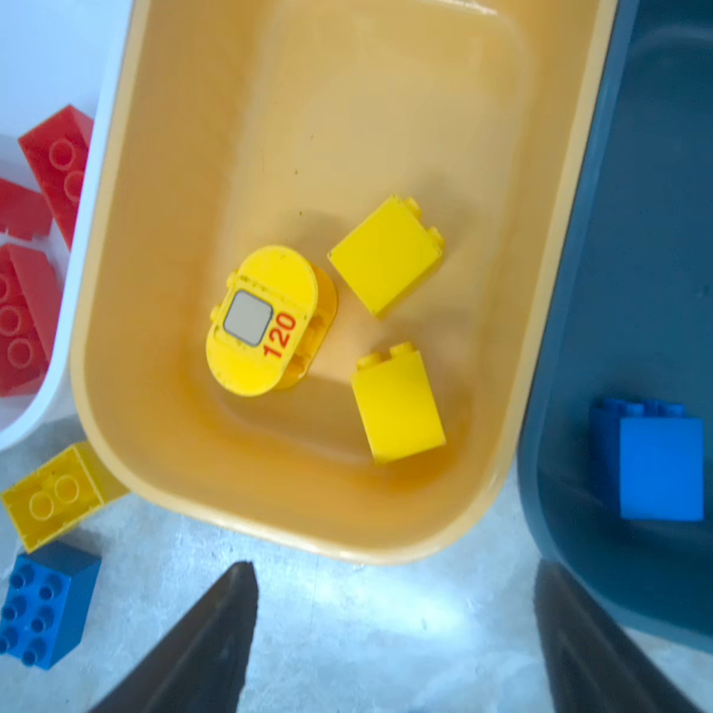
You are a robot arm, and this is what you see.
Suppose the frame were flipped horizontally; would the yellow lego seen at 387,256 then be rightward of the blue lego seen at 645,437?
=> yes
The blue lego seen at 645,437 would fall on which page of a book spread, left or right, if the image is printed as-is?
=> right
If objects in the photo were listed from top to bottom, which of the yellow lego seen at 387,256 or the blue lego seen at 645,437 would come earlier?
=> the yellow lego
